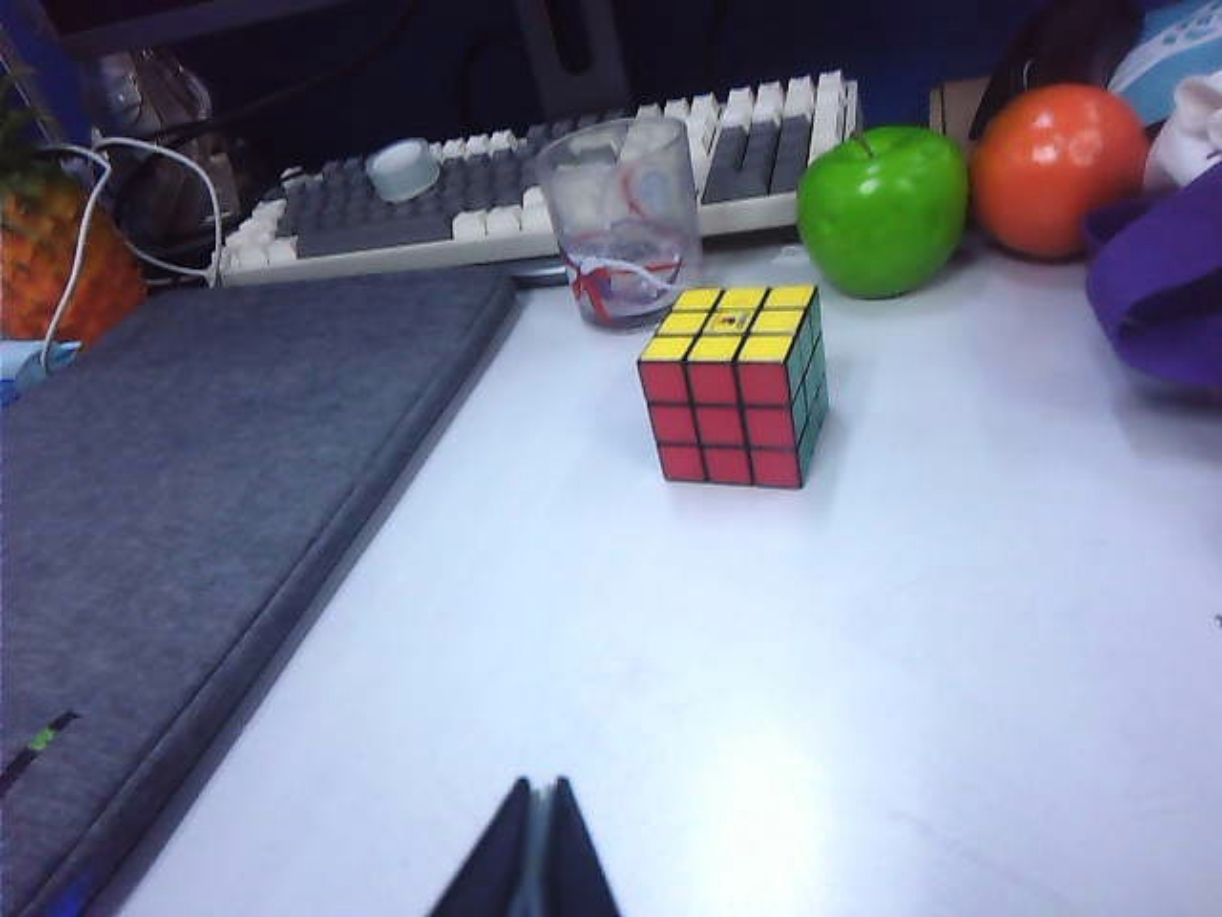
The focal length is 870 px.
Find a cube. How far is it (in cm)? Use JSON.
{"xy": [732, 367], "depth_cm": 31.2}
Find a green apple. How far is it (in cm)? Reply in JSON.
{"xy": [884, 195], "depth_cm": 39.8}
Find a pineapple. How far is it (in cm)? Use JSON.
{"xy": [41, 195], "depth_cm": 57.6}
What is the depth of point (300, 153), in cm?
70.7
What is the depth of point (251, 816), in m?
0.267
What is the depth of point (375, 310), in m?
0.508
